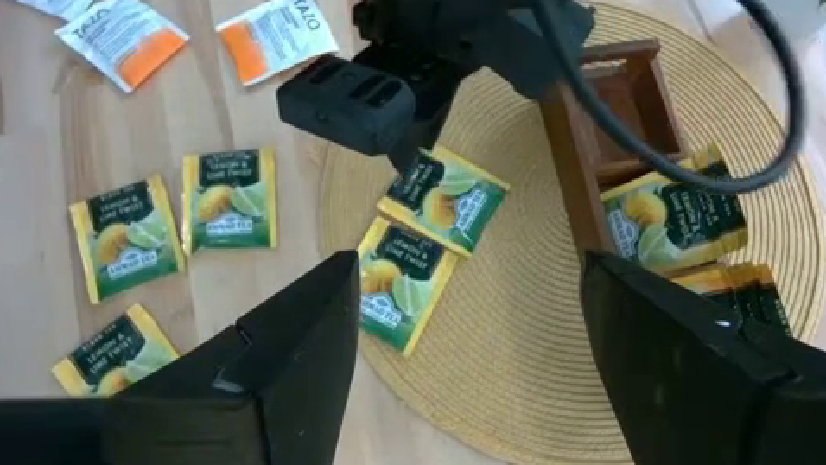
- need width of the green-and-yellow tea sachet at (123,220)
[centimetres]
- 6.5 centimetres
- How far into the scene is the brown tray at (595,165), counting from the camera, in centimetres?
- 40.1 centimetres
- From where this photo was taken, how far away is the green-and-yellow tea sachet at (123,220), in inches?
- 15.5 inches
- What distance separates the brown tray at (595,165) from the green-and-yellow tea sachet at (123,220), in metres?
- 0.336 metres
